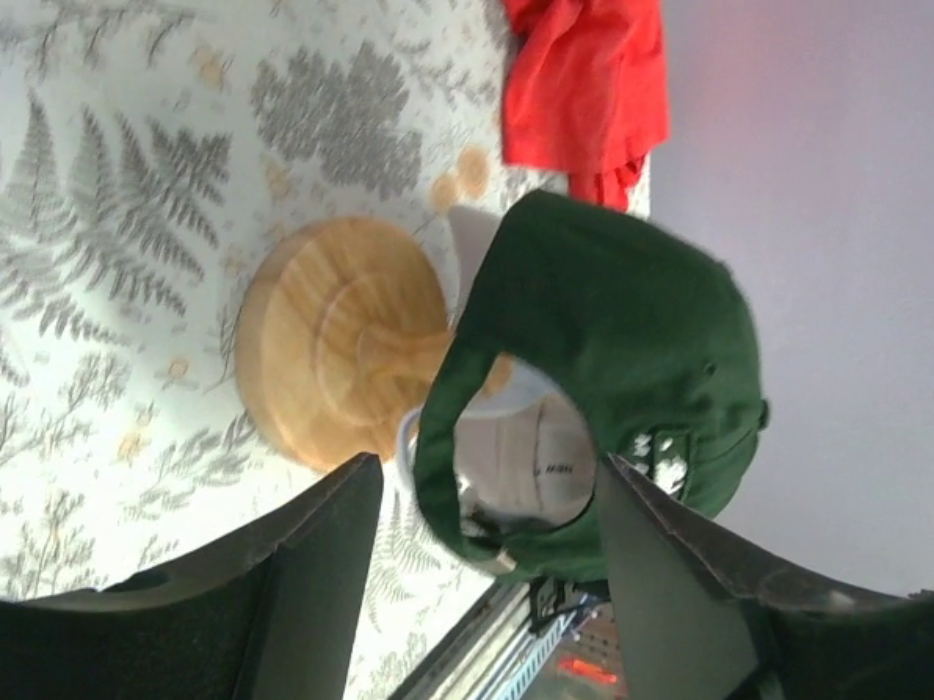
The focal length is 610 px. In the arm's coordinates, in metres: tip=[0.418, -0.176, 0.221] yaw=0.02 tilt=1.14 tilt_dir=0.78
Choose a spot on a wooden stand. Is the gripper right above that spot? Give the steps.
Wooden stand: pixel (331, 360)
Where the gripper would land: (79, 377)
Offset right in the picture ≈ 0.113 m
Offset up in the picture ≈ -0.005 m (measured in the arm's xy plane; from this camera angle, the point appears above the landing spot)
Picture right, in the arm's axes = (cos(yaw), sin(yaw)) = (cos(0.02), sin(0.02)) = (1.000, 0.020)
Picture up, in the arm's axes = (-sin(yaw), cos(yaw)) = (-0.020, 1.000)
Move = offset right · picture right + offset up · picture up = 0.113 · (1.000, 0.020) + (-0.005) · (-0.020, 1.000) = (0.113, -0.003) m
Goal = tip + move = (0.418, -0.176) + (0.113, -0.003) = (0.531, -0.179) m
Length of the move = √(0.113² + (-0.003)²) = 0.113 m
Lined up (within 0.02 m)? 0.113 ≥ 0.02, so no
